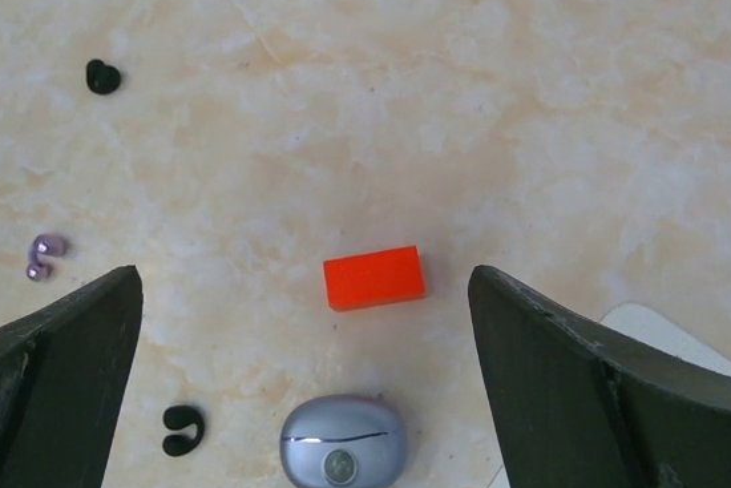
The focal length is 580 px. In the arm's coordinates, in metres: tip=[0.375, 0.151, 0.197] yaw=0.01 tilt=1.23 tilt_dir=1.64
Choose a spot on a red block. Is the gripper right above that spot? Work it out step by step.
Red block: pixel (374, 277)
Where the gripper would land: (365, 349)
Gap right in the picture: about 0.007 m
Gap up in the picture: about 0.034 m
Picture right, in the arm's axes = (cos(yaw), sin(yaw)) = (cos(0.01), sin(0.01)) = (1.000, 0.010)
Picture up, in the arm's axes = (-sin(yaw), cos(yaw)) = (-0.010, 1.000)
Move = gap right * picture right + gap up * picture up = 0.007 * (1.000, 0.010) + 0.034 * (-0.010, 1.000) = (0.007, 0.034) m
Goal = tip + move = (0.375, 0.151) + (0.007, 0.034) = (0.382, 0.185) m
Length of the move = sqrt(0.007^2 + 0.034^2) = 0.035 m
Lined up (within 0.02 m)? 0.035 >= 0.02, so no
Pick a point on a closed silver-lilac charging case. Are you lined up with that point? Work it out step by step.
Closed silver-lilac charging case: pixel (343, 446)
Where the gripper would land: (365, 349)
Gap right in the picture: about -0.009 m
Gap up in the picture: about -0.048 m
Picture right, in the arm's axes = (cos(yaw), sin(yaw)) = (cos(0.01), sin(0.01)) = (1.000, 0.010)
Picture up, in the arm's axes = (-sin(yaw), cos(yaw)) = (-0.010, 1.000)
Move = gap right * picture right + gap up * picture up = -0.009 * (1.000, 0.010) + (-0.048) * (-0.010, 1.000) = (-0.009, -0.048) m
Goal = tip + move = (0.375, 0.151) + (-0.009, -0.048) = (0.366, 0.103) m
Length of the move = sqrt((-0.009)^2 + (-0.048)^2) = 0.049 m
Lined up (within 0.02 m)? 0.049 >= 0.02, so no
